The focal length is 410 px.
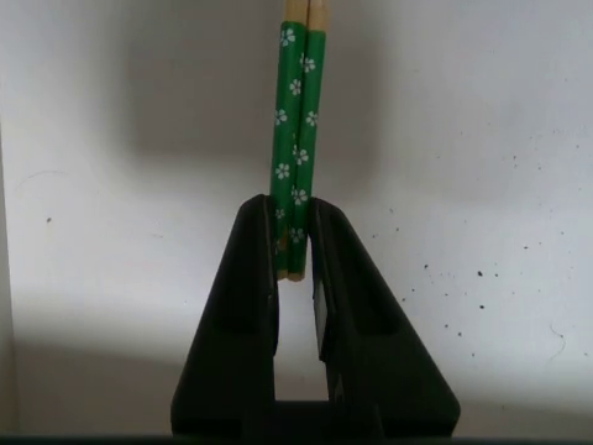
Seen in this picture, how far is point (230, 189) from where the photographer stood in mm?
161

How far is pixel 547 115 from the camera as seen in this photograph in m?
0.165

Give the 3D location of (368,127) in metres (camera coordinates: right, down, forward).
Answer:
(0.027, -0.036, 0.159)

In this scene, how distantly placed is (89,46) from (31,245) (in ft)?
0.269

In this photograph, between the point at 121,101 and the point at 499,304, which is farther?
the point at 499,304

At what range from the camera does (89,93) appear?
0.462 ft

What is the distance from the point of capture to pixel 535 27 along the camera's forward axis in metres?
0.154

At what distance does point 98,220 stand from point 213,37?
0.084m

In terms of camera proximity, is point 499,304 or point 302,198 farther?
point 499,304

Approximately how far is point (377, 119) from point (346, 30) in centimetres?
3.4

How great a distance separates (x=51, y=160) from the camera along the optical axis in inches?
5.70

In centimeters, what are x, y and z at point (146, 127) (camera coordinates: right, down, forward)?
(-5.7, -3.6, 14.9)

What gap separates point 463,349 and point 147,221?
154 millimetres

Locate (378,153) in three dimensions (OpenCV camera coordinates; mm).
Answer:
(32, -27, 163)

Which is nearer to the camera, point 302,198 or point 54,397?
point 302,198

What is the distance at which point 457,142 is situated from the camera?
0.165m

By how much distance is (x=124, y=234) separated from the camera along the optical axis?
16.1 cm

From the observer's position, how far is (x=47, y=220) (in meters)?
0.153

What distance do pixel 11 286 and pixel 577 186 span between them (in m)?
0.240

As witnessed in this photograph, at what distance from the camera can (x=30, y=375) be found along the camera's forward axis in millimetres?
177

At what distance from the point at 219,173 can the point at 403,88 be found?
0.077m
